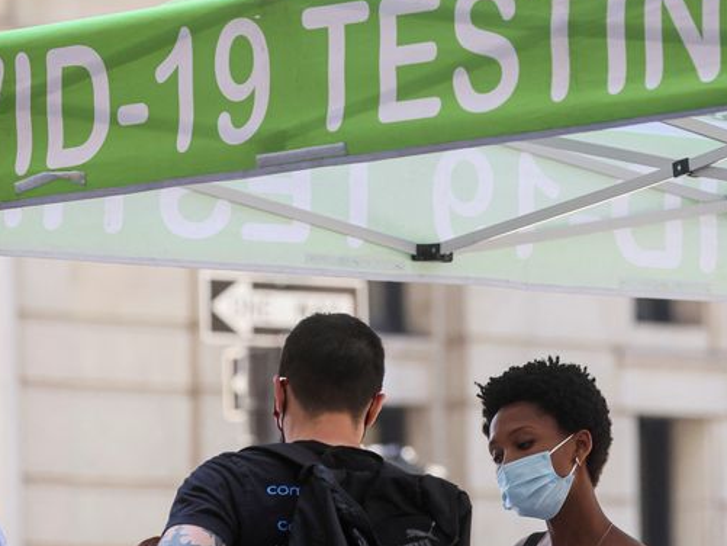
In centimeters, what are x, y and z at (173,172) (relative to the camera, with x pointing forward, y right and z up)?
(752, -37, 19)

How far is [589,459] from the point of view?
927 centimetres

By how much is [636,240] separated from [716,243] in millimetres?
251

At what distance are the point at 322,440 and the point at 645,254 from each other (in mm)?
4544

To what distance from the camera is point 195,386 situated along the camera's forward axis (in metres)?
27.1

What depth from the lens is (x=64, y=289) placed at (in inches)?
1036

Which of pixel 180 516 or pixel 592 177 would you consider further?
pixel 592 177

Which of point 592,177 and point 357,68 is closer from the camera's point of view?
point 357,68

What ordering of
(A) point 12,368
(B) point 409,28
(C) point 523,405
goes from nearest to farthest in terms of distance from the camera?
(B) point 409,28 → (C) point 523,405 → (A) point 12,368

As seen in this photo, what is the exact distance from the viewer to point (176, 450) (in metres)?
26.8

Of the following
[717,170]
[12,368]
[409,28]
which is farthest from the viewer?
[12,368]

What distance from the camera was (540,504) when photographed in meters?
9.04

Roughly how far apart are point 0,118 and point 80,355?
1851cm

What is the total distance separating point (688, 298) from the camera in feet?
41.4

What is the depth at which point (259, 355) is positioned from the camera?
26.5 meters

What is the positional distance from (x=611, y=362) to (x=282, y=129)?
2258cm

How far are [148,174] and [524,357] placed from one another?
2147cm

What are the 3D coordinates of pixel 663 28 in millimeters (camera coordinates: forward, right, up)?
(6632, 510, 415)

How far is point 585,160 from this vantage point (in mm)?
11745

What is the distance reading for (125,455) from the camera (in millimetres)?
26525

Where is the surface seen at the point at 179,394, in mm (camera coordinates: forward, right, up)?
(26966, -1272, -836)

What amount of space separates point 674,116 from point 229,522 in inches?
53.5
